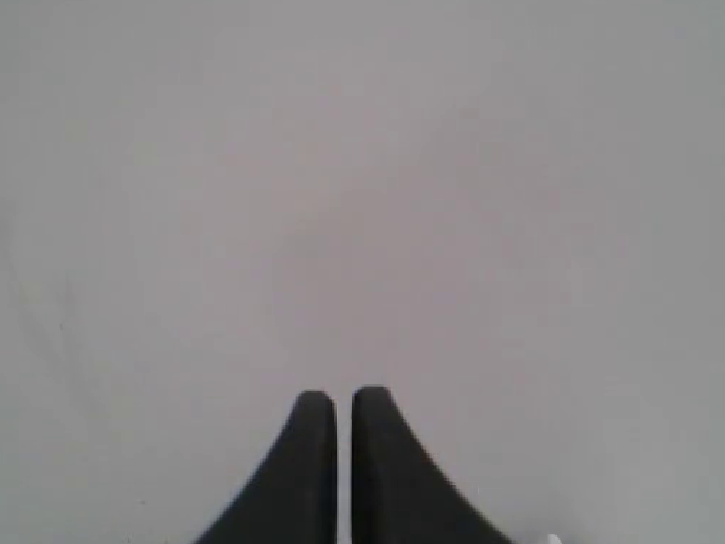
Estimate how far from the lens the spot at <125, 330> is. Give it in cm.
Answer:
66.3
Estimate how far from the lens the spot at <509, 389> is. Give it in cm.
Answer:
63.7
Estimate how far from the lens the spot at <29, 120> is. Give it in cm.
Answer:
65.6
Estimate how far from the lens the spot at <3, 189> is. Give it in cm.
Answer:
66.3
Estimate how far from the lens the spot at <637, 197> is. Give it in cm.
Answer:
61.4
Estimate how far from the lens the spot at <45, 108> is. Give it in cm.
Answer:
65.4
